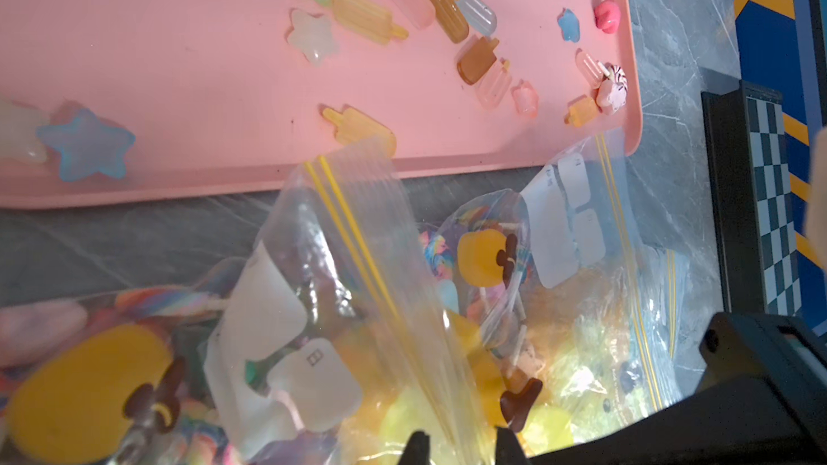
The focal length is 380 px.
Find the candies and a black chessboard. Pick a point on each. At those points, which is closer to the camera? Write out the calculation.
Candies: pixel (85, 395), depth ≈ 8.4 cm
Black chessboard: pixel (771, 198), depth ≈ 43.9 cm
Comparison: 8.4 < 43.9
Closer to the camera: candies
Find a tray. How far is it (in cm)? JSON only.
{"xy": [113, 23], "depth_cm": 12.4}
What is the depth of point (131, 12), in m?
0.127
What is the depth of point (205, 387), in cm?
9.9
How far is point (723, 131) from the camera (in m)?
0.414
